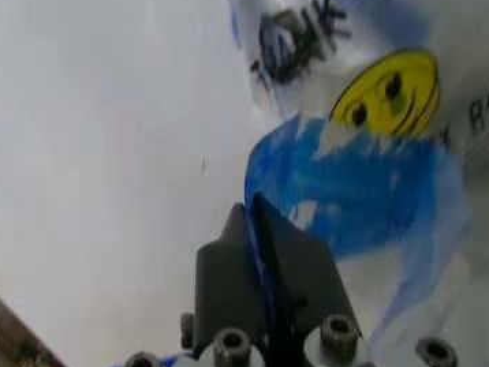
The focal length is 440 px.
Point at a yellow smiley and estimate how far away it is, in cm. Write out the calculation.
Pixel: (394, 100)
Edges: (344, 92), (439, 92)
Span in pixels = 439 - 344 = 95 px
Real span ≈ 8.2 cm
Depth = focal length × real span / span in pixels = 440 × 8.2 / 95 = 38.0 cm
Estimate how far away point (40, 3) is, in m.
0.562
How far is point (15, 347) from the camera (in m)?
3.152
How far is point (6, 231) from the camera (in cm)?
79.1
